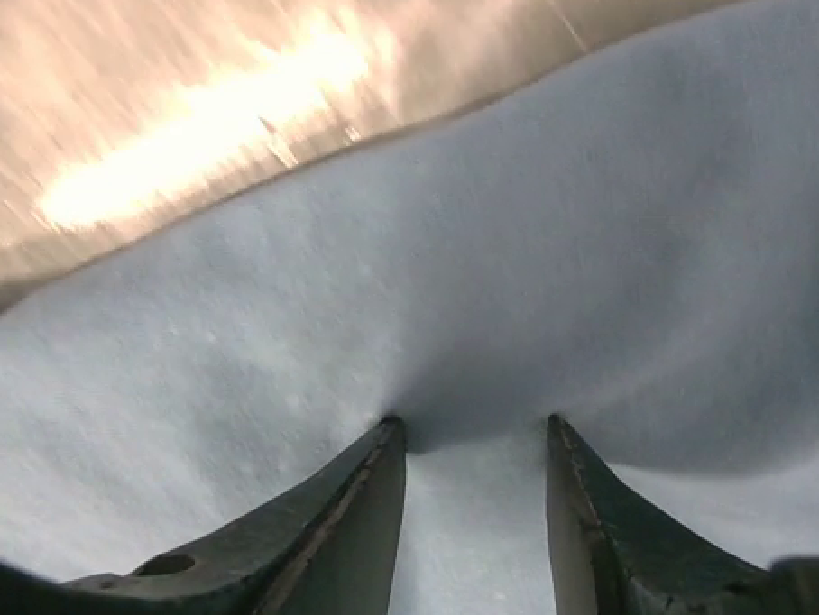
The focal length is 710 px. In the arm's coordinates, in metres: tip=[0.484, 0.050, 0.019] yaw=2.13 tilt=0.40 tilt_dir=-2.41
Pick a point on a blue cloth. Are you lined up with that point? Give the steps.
Blue cloth: at (754, 244)
Going straight down, the gripper lands at: (473, 435)
Gap right in the picture ~ 0.051 m
Gap up in the picture ~ 0.044 m
Picture right, in the arm's axes = (cos(yaw), sin(yaw)) = (cos(2.13), sin(2.13)) = (-0.531, 0.848)
Picture up, in the arm's axes = (-sin(yaw), cos(yaw)) = (-0.848, -0.531)
Move = gap right * picture right + gap up * picture up = 0.051 * (-0.531, 0.848) + 0.044 * (-0.848, -0.531) = (-0.064, 0.020) m
Goal = tip + move = (0.484, 0.050) + (-0.064, 0.020) = (0.420, 0.070) m
Length of the move = sqrt((-0.064)**2 + 0.020**2) = 0.067 m
Lined up (within 0.02 m)? 0.067 >= 0.02, so no
